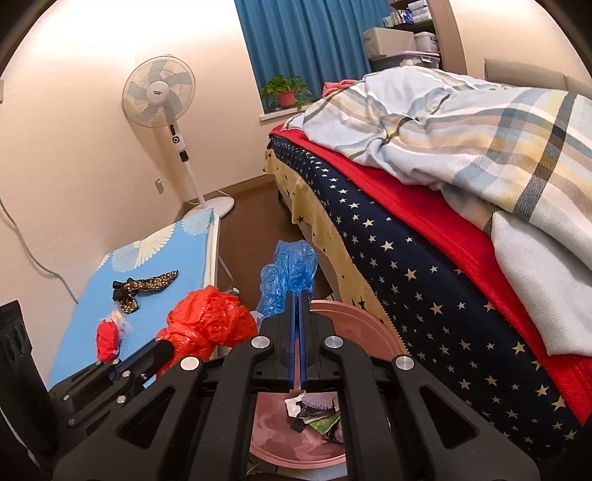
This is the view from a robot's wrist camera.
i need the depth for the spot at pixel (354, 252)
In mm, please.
275 mm
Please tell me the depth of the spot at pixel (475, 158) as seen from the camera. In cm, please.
14.7 cm
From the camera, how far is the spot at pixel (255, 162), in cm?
153.8 cm
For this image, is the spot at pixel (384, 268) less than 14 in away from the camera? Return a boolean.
true
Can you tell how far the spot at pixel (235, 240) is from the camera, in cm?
111.6 cm
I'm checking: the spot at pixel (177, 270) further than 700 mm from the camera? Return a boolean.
false
